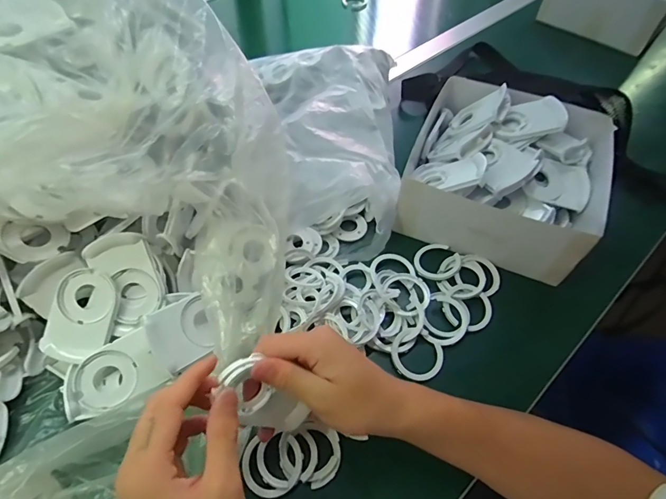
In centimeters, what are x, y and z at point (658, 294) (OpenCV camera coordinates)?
(51.5, 7.2, 64.5)

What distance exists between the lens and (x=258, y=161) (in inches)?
16.78

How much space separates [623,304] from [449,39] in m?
0.822

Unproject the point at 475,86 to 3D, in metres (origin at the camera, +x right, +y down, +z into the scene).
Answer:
(0.185, -0.211, 0.529)

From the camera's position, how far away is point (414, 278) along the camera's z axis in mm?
446

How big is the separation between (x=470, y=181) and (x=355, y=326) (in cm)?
19.1

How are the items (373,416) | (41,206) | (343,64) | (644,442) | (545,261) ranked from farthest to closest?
1. (644,442)
2. (343,64)
3. (545,261)
4. (41,206)
5. (373,416)

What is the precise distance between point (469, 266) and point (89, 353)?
0.397 meters

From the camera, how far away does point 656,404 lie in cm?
111.5

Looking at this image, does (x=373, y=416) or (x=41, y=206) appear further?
(x=41, y=206)

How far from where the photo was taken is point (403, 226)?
1.599 ft

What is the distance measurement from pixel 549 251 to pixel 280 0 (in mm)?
2455

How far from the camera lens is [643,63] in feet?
2.418

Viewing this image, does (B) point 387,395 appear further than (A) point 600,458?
No

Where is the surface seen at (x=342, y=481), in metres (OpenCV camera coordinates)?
(0.008, 0.198, 0.347)

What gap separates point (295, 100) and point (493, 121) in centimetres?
24.4

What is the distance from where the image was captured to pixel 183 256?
0.415 meters

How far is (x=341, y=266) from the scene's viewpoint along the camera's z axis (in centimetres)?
46.8

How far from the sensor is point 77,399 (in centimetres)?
36.1

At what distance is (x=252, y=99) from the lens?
392mm

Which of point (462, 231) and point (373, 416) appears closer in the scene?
point (373, 416)

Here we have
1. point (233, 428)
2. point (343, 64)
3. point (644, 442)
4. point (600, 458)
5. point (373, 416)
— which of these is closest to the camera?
point (233, 428)

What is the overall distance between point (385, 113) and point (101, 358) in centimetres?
43.4
